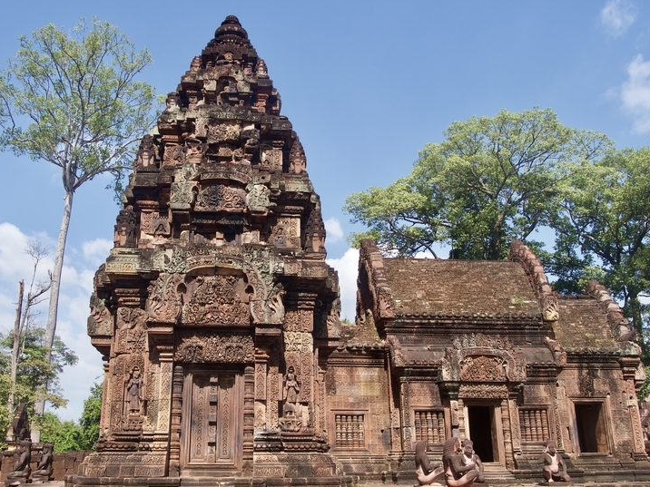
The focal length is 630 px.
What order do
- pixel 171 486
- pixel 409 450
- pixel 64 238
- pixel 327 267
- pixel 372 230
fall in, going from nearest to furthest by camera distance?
pixel 171 486
pixel 327 267
pixel 409 450
pixel 64 238
pixel 372 230

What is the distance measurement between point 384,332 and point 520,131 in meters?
16.3

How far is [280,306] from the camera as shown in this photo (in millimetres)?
10116

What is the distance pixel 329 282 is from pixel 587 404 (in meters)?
9.27

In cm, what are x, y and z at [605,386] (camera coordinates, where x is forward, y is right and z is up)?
(1619, 718, -368)

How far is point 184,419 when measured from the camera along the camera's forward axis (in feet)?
33.4

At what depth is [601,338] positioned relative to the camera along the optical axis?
17.0 meters

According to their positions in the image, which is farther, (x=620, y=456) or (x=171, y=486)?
(x=620, y=456)

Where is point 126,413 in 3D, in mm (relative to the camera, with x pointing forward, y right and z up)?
(10177, -3198, -2752)

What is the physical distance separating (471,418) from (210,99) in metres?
12.0

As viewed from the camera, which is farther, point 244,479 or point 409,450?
point 409,450

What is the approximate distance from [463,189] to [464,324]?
14108mm

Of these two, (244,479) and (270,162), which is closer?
(244,479)

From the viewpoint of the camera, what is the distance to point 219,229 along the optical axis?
37.2 feet

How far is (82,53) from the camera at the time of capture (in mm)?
24864

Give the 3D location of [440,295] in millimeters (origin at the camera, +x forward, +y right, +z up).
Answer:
(16874, 3092, -1383)

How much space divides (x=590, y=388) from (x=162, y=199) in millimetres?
11619

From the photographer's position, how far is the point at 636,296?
25265 mm

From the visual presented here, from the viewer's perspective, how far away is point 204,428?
33.5 ft

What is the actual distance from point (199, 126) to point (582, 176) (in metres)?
19.9

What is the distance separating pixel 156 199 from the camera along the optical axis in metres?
12.1

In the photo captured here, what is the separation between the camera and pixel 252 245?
10562mm

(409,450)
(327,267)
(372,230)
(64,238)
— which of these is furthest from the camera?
(372,230)
